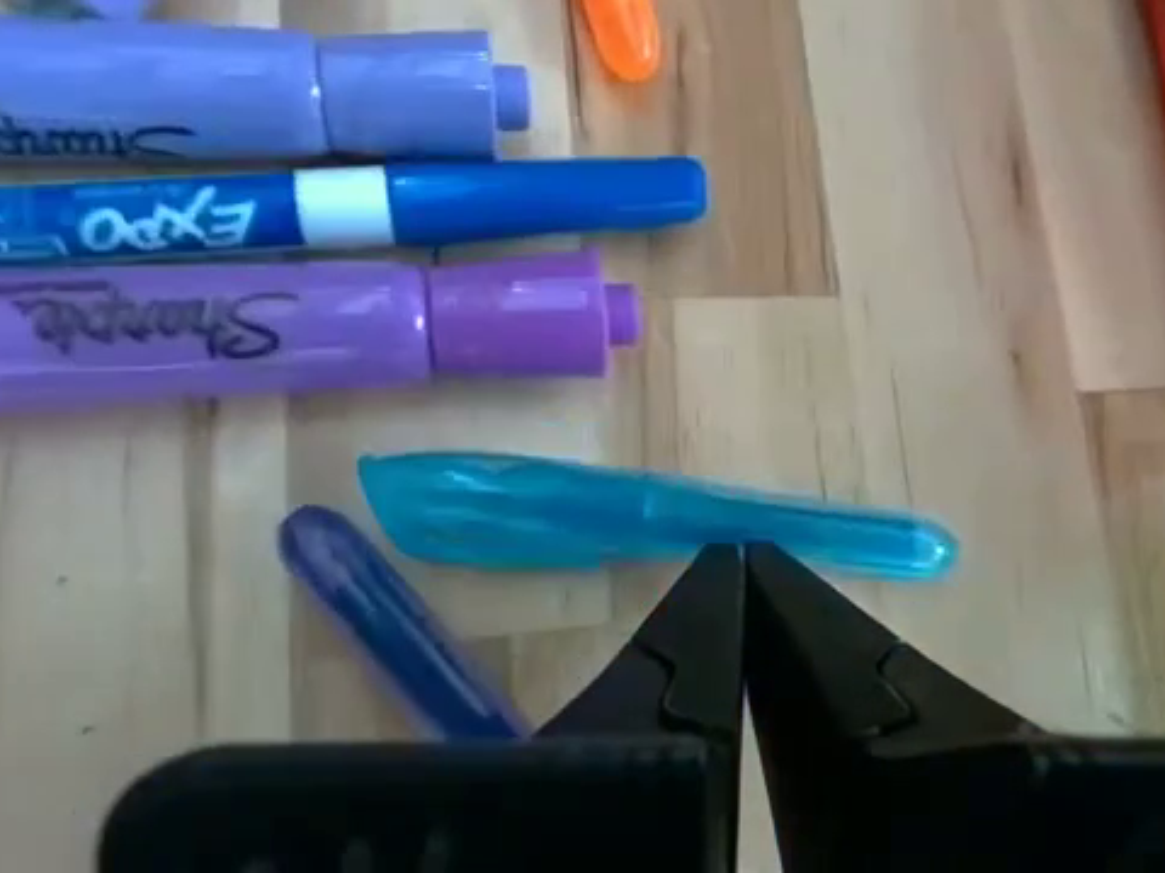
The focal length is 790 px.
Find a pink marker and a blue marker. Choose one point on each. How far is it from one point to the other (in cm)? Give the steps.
Pink marker: pixel (8, 340), depth ≈ 9.9 cm
Blue marker: pixel (401, 204), depth ≈ 11.3 cm
Gap across the image ≈ 5.0 cm
Depth gap = 11.3 - 9.9 = 1.4 cm
Distance = √(gap across the image² + depth gap²) = √(5.0² + 1.4²) = 5.2 cm
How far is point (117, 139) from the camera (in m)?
0.106
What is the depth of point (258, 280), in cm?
10.7
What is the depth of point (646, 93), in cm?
13.7
